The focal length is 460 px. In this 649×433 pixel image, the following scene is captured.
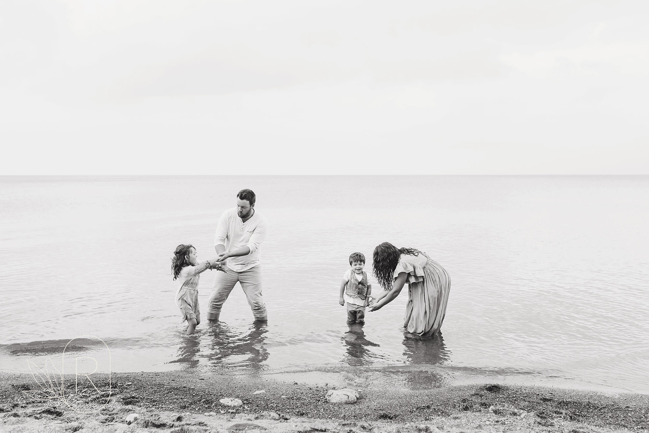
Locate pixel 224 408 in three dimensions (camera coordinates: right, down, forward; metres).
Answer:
(-0.91, 1.76, 4.17)

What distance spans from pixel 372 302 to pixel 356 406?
261 centimetres

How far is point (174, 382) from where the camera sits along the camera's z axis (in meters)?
4.89

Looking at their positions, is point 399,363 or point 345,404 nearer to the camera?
point 345,404

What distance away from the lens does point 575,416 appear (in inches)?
161

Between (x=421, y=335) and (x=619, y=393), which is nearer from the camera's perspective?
(x=619, y=393)

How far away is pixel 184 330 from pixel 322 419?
379 centimetres

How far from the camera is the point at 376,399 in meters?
4.46

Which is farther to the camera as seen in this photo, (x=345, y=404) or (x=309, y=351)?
(x=309, y=351)

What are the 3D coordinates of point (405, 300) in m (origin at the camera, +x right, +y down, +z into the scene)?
(1.62, 1.69, 9.18)

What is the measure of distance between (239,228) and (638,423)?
510 centimetres

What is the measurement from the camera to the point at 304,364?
581 centimetres

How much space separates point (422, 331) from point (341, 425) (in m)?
2.98

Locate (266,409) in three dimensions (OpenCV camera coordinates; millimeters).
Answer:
(-534, 1783, 4199)

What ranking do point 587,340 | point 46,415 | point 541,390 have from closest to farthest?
point 46,415, point 541,390, point 587,340

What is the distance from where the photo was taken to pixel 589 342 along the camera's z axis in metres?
6.82

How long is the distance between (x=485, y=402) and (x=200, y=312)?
4977mm

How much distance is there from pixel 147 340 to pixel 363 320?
11.0 ft

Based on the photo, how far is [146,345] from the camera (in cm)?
649

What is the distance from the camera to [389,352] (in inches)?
244

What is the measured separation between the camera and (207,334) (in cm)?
689

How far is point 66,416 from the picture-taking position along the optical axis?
3.90 m

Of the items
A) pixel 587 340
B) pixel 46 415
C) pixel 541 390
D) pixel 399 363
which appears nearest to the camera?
pixel 46 415
